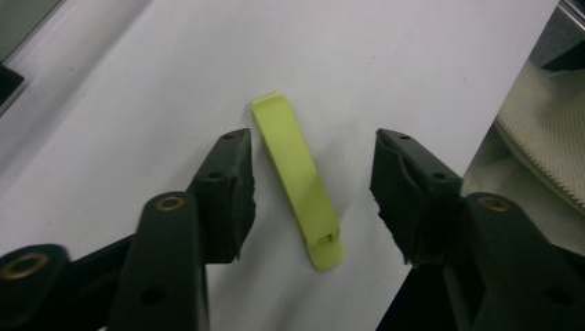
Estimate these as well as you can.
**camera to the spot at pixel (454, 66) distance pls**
Measured from the camera, the spot at pixel (454, 66) is 134 millimeters away.

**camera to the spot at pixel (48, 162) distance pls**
Measured from the camera, the spot at pixel (48, 162) is 103 millimeters away.

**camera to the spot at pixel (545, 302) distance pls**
Measured from the camera, the spot at pixel (545, 302) is 47 millimeters away.

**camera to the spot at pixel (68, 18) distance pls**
Measured from the camera, the spot at pixel (68, 18) is 107 millimeters away.

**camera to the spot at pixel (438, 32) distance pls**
Measured from the camera, the spot at pixel (438, 32) is 133 millimeters away.

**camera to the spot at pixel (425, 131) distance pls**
Measured from the camera, the spot at pixel (425, 131) is 129 millimeters away.

